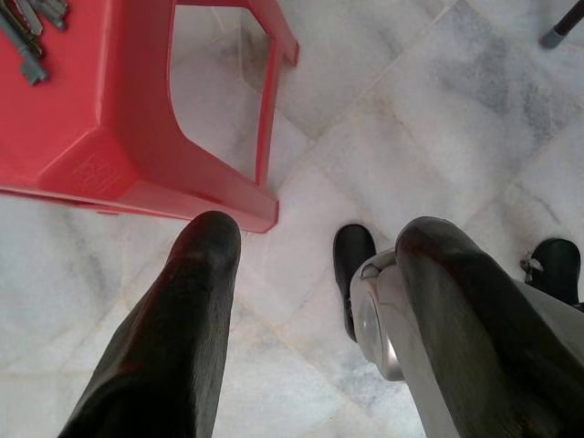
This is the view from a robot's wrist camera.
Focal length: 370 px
distance from camera to point (364, 220)? Report lengths in cm.
=> 63.0 centimeters or so.
Of the two, point (54, 416) and point (262, 15), which is closest to the camera?
=> It's point (262, 15).
Is it the case that point (570, 207) is closer to the camera than point (182, 212)?
=> no
Compute the depth of point (409, 66) in camera coordinates. Report lengths in cm.
=> Close to 61.7 centimeters.
So how far away from us is point (495, 96) in this picture? Report lengths in cm.
=> That's 60.8 centimeters.
If you stretched a string from point (409, 66) straight to point (54, 416), how long would it be? Report lengths in cm.
=> Estimated: 90.4 centimeters.
